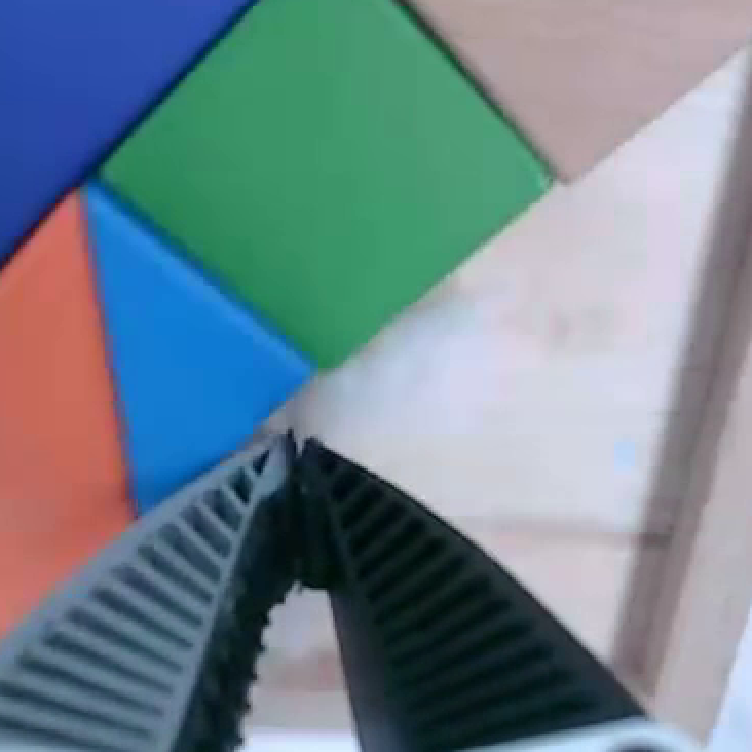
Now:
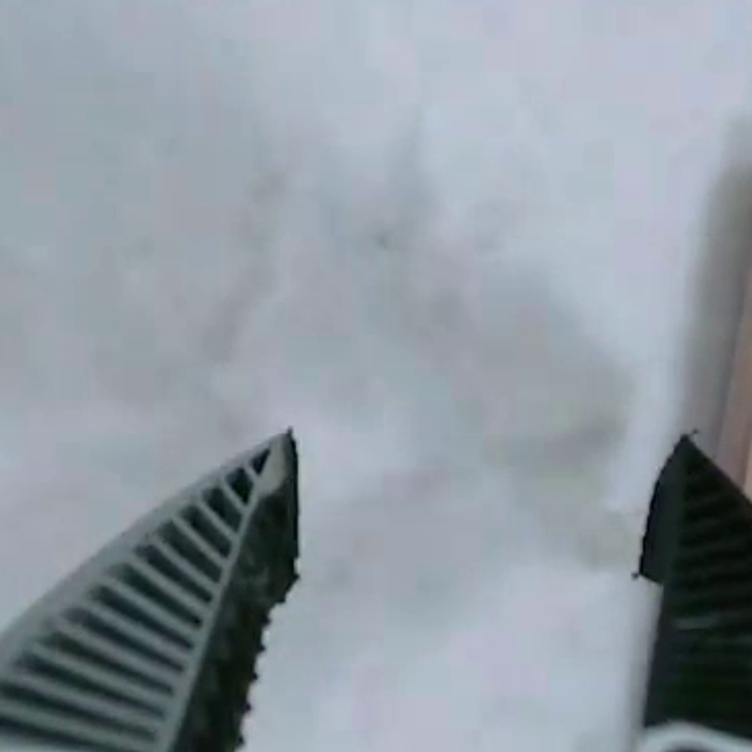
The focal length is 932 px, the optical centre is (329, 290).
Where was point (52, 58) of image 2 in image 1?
out of view
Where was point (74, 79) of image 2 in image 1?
out of view
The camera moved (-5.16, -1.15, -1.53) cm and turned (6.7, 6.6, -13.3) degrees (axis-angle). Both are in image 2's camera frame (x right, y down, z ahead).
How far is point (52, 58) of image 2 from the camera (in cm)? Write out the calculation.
Same point in image 1: out of view, so can't triangulate
Depth by eye ≈ 10.9 cm
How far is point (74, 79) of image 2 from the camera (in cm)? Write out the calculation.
Same point in image 1: out of view, so can't triangulate
Depth by eye ≈ 10.9 cm
